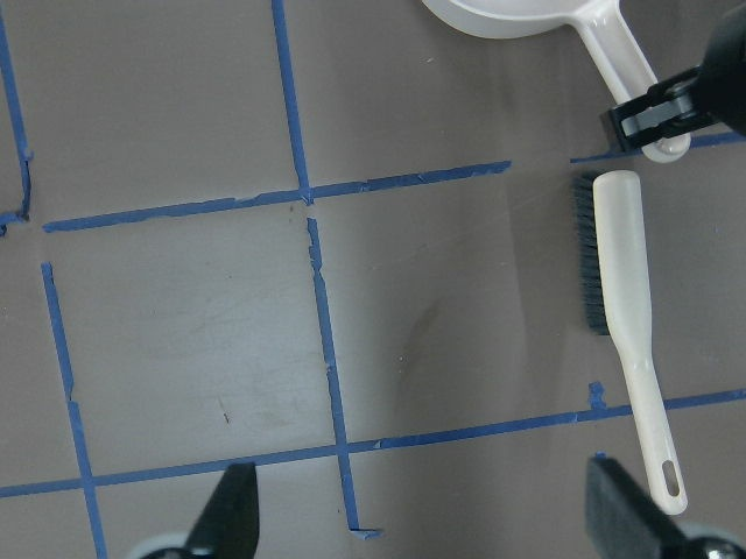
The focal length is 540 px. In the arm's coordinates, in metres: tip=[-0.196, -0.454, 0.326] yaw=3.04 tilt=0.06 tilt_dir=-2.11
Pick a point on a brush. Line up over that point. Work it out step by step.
Brush: pixel (607, 198)
Spot straight below the gripper: (384, 321)
Offset right in the image: about 0.180 m
Offset up in the image: about 0.105 m
Image right, in the arm's axes = (cos(yaw), sin(yaw)) = (cos(3.04), sin(3.04)) = (-0.995, 0.101)
Image up, in the arm's axes = (-sin(yaw), cos(yaw)) = (-0.101, -0.995)
Move = offset right * image right + offset up * image up = 0.180 * (-0.995, 0.101) + 0.105 * (-0.101, -0.995) = (-0.190, -0.086) m
Goal = tip + move = (-0.196, -0.454) + (-0.190, -0.086) = (-0.386, -0.540) m
Distance to move = sqrt((-0.190)^2 + (-0.086)^2) = 0.209 m
Lined up already (within 0.02 m)? 0.209 >= 0.02, so no
